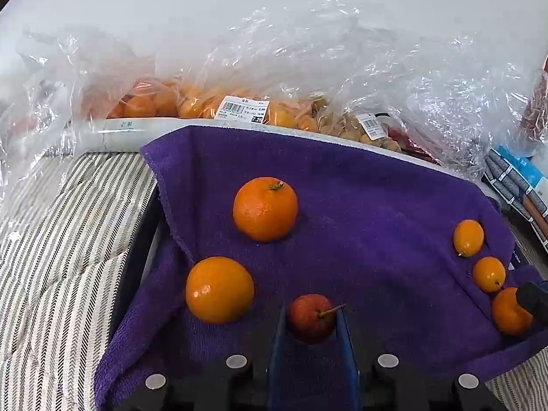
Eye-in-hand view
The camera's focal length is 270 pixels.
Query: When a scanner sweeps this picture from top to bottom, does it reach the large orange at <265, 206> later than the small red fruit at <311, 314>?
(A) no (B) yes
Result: A
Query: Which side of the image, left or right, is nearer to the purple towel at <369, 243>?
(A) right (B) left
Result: A
